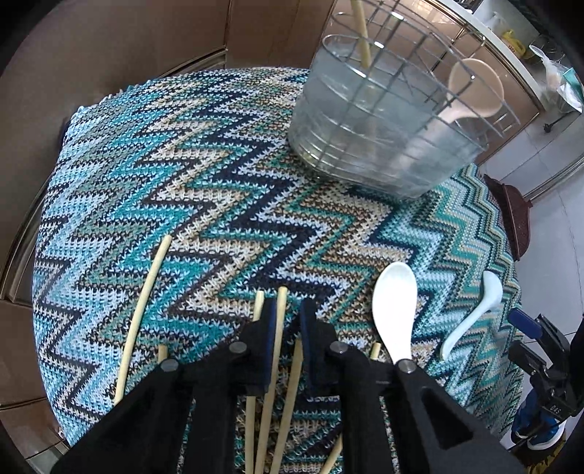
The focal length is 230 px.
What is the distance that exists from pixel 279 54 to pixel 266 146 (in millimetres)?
601

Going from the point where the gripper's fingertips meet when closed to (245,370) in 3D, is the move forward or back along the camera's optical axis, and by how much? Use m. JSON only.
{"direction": "back", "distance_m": 0.060}

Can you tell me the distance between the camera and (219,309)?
12.4cm

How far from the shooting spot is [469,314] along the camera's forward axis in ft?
0.529

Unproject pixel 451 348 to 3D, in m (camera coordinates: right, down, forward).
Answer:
(0.147, 0.093, 0.146)

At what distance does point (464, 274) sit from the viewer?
0.589 feet

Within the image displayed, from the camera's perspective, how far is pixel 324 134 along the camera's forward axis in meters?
0.134

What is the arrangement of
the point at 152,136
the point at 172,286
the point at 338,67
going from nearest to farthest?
the point at 338,67 < the point at 172,286 < the point at 152,136

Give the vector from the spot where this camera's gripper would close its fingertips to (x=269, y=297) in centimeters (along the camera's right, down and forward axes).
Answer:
(-1.1, -0.5, -0.4)

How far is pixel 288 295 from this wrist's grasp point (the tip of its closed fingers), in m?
0.007

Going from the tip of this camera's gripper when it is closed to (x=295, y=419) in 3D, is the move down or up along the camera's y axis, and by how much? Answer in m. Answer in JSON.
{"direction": "down", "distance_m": 0.075}

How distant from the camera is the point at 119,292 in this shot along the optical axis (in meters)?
0.111

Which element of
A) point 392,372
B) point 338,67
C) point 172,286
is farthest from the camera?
point 172,286

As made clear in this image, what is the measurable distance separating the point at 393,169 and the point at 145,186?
18.4cm

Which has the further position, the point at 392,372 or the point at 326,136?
the point at 326,136

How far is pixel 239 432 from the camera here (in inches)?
3.94

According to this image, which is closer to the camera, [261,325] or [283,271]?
[261,325]

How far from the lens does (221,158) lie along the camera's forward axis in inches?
6.12

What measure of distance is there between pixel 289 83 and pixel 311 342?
0.249 metres

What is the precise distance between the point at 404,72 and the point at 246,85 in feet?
0.555

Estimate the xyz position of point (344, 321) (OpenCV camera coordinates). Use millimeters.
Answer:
(37, 50, 138)

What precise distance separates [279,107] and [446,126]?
15.2 cm

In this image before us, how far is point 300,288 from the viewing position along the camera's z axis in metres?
0.139

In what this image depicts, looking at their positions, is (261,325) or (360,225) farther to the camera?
(360,225)

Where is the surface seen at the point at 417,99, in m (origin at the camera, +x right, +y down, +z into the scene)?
(0.070, -0.080, 0.088)

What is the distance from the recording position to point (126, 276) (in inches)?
4.56

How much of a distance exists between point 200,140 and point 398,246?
0.598 feet
